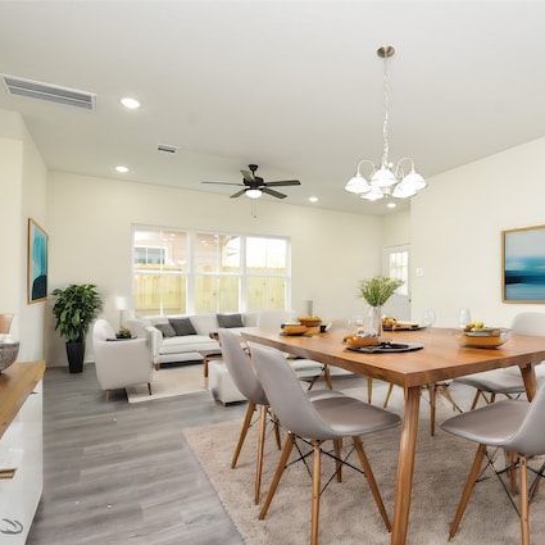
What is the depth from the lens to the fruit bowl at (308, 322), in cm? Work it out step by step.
Opposite edges: (298, 322), (321, 321)
Real size across the view ≈ 15.5 cm
Size in pixels = √((321 - 298)² + (322 - 321)²) = 23 px
Focal length ≈ 380 px
Depth = focal length · real size / size in pixels = 380 · 15.5 / 23 = 256.1 cm
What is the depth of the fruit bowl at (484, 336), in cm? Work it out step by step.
Opposite edges: (459, 336), (509, 336)
Real size across the view ≈ 24.5 cm
Size in pixels = 509 - 459 = 50 px
Depth = focal length · real size / size in pixels = 380 · 24.5 / 50 = 186.2 cm
